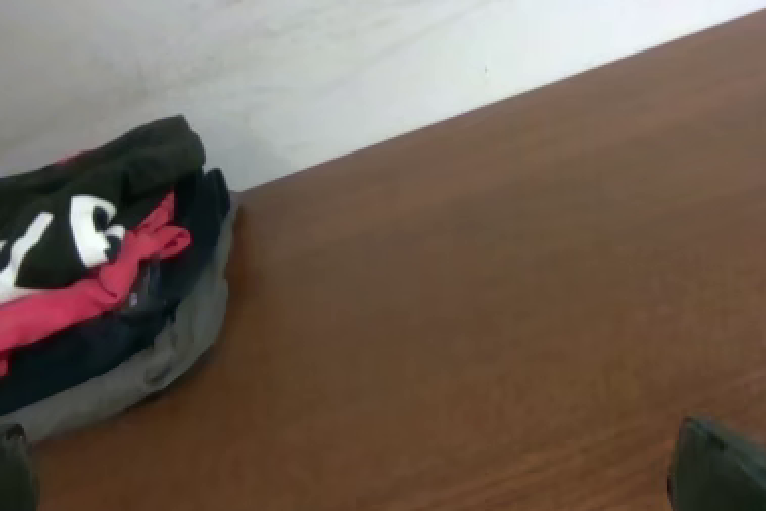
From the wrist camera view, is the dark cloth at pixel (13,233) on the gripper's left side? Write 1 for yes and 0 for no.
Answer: 1
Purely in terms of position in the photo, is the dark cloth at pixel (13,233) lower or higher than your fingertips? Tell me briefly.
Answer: The dark cloth at pixel (13,233) is higher in the photo.
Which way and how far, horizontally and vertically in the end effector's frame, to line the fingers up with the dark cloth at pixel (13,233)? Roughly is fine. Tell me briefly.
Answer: You'd move 22 cm left and 11 cm down.
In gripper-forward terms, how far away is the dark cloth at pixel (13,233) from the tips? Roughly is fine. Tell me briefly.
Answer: About 29 cm, forward only.
